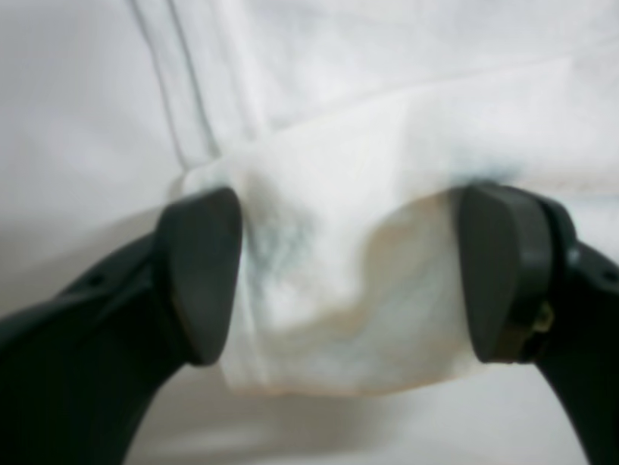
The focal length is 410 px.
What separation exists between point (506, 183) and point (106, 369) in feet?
0.366

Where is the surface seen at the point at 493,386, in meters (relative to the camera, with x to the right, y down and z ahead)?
(0.064, 0.054, 0.136)

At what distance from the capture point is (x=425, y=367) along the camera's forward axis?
12.5 cm

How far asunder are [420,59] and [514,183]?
0.156ft

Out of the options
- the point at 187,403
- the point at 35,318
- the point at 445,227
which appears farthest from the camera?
the point at 187,403

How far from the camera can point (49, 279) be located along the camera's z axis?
0.161m

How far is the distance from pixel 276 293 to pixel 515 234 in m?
0.066

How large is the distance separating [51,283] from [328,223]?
0.356 ft

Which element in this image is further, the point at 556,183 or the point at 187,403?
the point at 187,403

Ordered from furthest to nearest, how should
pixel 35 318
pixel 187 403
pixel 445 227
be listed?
pixel 187 403 > pixel 445 227 > pixel 35 318

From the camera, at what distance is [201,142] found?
134mm

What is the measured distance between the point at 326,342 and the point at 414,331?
27 millimetres

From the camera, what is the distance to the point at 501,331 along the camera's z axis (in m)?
0.078

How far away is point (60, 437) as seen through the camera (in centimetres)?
6.8

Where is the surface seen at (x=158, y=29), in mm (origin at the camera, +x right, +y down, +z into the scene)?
(-43, -59, 128)

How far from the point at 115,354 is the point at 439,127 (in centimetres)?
9.8

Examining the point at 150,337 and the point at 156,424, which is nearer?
the point at 150,337

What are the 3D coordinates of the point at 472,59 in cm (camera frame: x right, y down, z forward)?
(5.0, -5.3, 12.1)

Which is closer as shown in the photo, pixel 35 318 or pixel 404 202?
pixel 35 318

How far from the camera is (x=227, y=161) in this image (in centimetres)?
13.3

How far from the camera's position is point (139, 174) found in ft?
0.462

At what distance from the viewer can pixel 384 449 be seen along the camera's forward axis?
0.152m

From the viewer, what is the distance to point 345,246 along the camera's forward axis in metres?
0.112
